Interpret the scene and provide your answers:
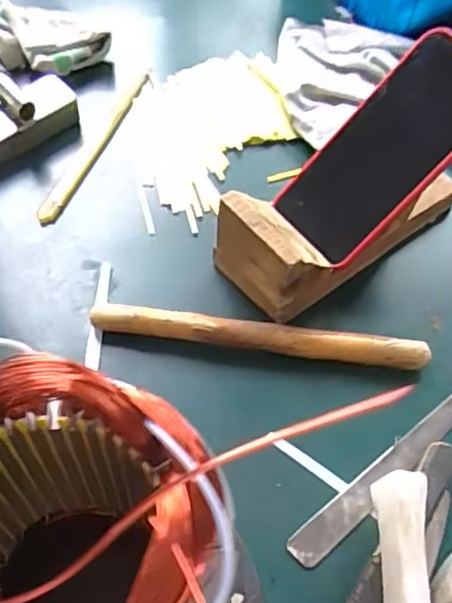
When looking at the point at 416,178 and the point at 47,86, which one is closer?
the point at 416,178

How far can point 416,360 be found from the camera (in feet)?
1.470

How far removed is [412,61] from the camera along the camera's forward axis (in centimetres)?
49.4

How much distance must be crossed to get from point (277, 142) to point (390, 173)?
14.9cm

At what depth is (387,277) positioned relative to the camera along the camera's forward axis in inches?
20.03

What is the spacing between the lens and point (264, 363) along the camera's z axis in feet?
1.479

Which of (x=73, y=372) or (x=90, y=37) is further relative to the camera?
(x=90, y=37)

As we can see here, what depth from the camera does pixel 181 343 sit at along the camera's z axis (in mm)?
450

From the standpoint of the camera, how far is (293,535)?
37.1 cm

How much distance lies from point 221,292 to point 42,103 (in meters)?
0.230

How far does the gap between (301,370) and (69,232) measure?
22.5 centimetres

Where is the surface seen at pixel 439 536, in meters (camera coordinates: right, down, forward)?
(0.139, 0.156, 0.377)

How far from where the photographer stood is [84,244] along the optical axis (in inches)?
19.90

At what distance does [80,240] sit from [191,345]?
0.453 ft

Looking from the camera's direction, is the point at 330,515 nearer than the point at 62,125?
Yes

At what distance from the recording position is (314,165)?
0.506 m

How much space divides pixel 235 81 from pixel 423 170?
23.2 centimetres

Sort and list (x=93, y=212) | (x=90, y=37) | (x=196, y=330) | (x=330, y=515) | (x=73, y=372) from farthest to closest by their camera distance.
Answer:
(x=90, y=37), (x=93, y=212), (x=196, y=330), (x=330, y=515), (x=73, y=372)

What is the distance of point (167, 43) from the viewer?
2.339ft

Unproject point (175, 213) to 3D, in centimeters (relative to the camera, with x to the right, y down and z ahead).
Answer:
(-4.6, -6.7, 53.7)

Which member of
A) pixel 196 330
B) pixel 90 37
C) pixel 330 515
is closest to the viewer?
pixel 330 515

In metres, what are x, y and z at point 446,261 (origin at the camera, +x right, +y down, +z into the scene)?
(0.174, -0.022, 0.524)

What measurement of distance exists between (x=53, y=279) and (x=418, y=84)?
0.300 m
